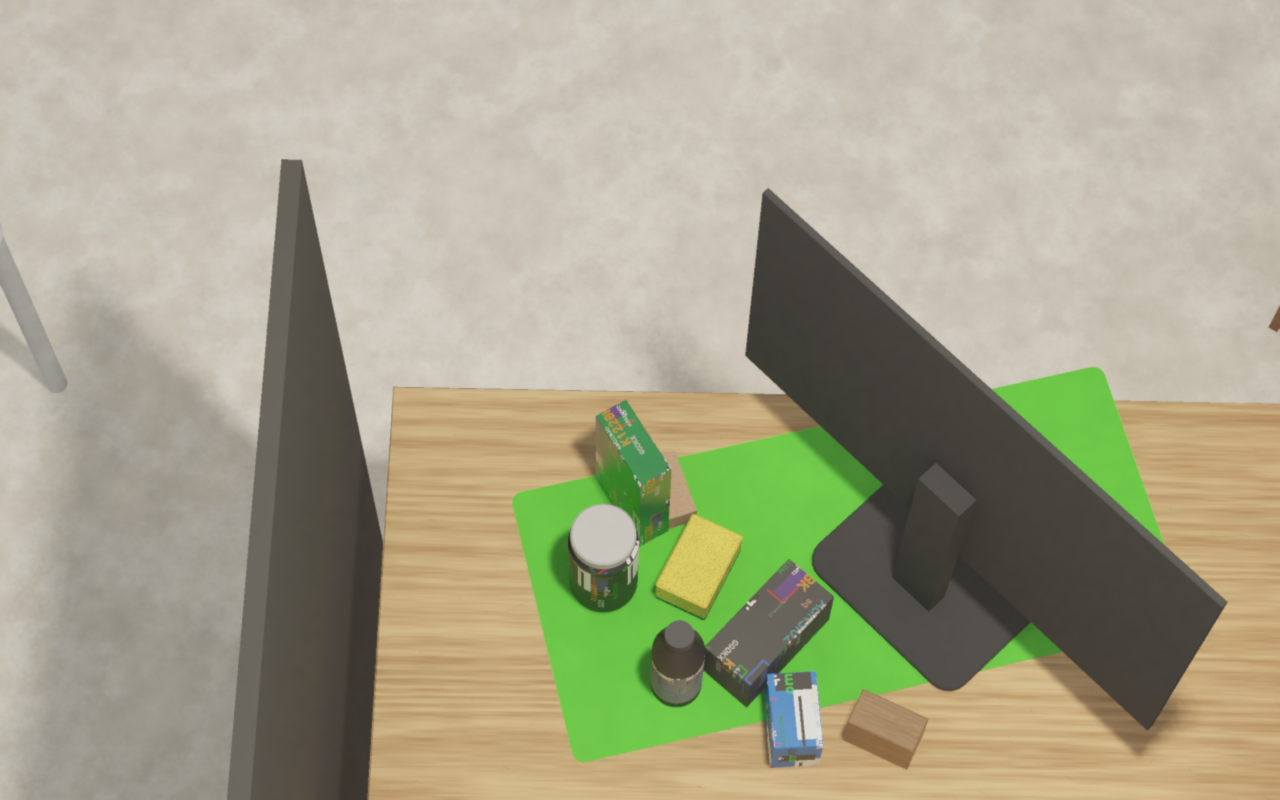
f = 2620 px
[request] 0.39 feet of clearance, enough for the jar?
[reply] Yes
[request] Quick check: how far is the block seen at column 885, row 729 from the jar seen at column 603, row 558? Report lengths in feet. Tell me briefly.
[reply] Close to 1.1 feet.
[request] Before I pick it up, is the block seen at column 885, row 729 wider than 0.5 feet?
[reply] No
